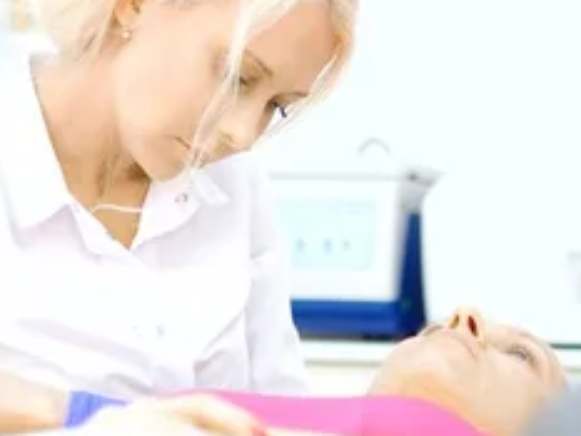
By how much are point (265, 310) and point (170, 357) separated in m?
0.17

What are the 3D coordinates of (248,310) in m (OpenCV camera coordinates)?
(-0.04, 0.08, 1.68)

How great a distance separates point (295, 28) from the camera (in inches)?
57.5

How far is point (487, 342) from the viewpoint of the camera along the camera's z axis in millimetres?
1618

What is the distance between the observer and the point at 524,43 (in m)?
3.66

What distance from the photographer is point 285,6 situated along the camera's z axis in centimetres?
144

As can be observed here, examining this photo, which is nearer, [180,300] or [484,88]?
[180,300]

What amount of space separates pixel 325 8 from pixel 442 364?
0.31 metres

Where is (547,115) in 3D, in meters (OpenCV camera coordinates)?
(0.49, -0.20, 3.63)

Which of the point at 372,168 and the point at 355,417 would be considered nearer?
the point at 355,417

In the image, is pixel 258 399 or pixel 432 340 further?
pixel 432 340

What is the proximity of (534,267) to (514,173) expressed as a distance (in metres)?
0.45

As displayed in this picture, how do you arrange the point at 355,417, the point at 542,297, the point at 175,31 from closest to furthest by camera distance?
the point at 355,417, the point at 175,31, the point at 542,297

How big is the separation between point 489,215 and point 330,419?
80.4 inches

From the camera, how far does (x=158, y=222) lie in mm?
1581

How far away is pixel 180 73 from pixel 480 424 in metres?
0.37

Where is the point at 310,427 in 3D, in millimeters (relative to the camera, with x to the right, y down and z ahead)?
(13, 131, 1192)

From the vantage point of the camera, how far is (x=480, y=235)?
3209mm

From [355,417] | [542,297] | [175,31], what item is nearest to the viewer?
[355,417]

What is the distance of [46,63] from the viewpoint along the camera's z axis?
1.61 meters

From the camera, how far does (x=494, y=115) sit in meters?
3.66

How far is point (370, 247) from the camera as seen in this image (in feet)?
10.7

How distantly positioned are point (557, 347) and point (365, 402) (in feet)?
6.58
